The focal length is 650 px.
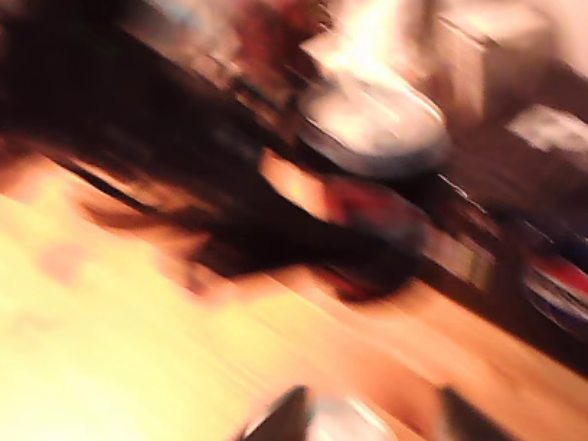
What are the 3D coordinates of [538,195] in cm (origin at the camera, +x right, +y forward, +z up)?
(19.7, 51.4, 2.1)

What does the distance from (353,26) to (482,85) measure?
0.523 ft

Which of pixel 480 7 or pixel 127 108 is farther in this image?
pixel 480 7

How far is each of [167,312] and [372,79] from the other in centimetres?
37.8

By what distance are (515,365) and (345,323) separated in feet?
0.511

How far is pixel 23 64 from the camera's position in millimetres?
301

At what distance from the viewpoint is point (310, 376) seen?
54.9cm

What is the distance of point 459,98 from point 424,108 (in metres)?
0.444

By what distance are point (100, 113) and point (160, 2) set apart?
5.7 cm

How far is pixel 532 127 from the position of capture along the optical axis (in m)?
0.597

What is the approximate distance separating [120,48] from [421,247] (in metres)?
0.164

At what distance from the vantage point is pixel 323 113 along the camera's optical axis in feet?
1.048

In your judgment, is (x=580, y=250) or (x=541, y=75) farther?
(x=541, y=75)

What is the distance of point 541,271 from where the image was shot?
1.614ft

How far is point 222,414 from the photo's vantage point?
531 mm

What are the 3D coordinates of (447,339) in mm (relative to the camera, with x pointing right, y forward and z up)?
(135, 561, -105)

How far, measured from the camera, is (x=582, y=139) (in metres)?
0.571

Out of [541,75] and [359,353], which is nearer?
[359,353]

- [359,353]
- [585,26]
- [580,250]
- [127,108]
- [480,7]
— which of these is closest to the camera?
[127,108]

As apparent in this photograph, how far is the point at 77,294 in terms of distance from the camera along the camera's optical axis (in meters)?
0.669

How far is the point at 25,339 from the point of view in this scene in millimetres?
628

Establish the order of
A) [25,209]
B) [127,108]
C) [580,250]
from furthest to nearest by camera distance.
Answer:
[25,209] → [580,250] → [127,108]

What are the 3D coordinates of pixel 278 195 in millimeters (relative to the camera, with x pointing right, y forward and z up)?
(-7, 299, 11)
